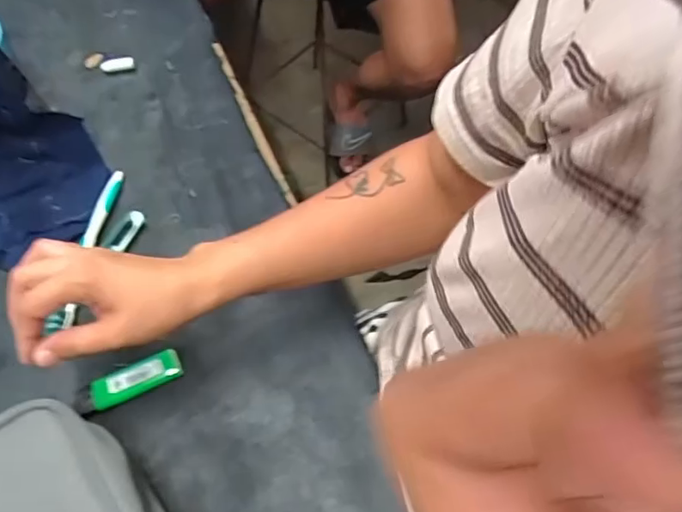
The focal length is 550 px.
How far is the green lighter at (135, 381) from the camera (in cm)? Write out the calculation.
Edges: (75, 407), (179, 359)
Actual span ≈ 8.9 cm
Span in the image = √((179 − 75)² + (407 − 359)²) = 115 px
Depth = focal length × actual span / span in the image = 550 × 8.9 / 115 = 42.6 cm
